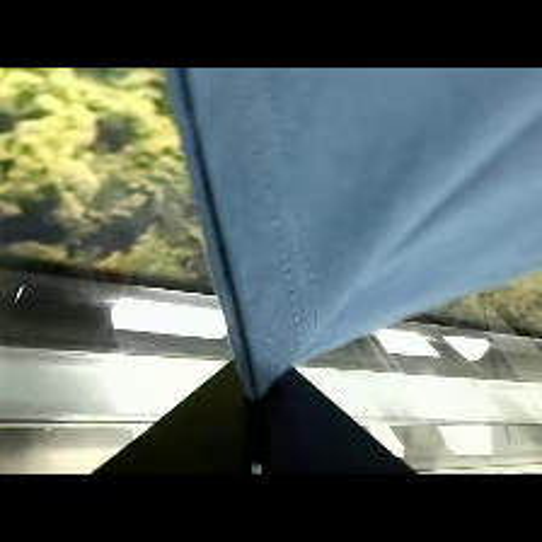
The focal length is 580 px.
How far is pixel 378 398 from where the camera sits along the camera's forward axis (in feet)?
1.090

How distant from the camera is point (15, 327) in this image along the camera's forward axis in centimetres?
21.9

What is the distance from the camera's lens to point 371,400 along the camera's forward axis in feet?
1.089

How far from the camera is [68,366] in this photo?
0.239 m

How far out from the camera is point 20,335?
0.222 metres
